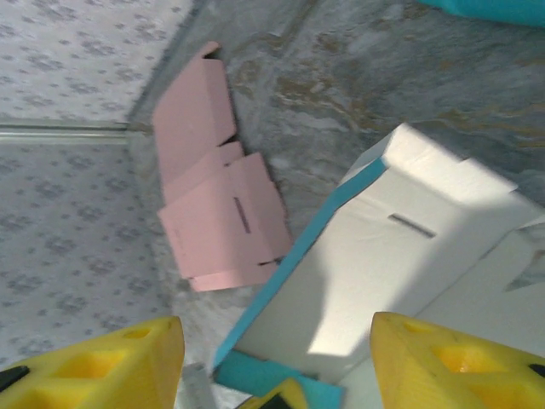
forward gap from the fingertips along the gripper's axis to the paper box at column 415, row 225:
12.1 cm.
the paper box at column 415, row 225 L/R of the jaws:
Right.
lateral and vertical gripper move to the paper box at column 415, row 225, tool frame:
Right: 9.2 cm and down: 3.3 cm.
